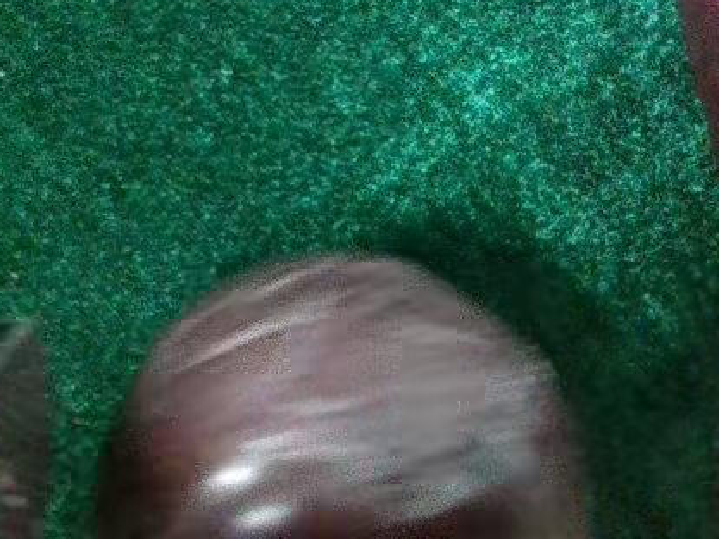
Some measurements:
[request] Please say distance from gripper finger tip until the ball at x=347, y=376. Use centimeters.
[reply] 0.8 centimeters
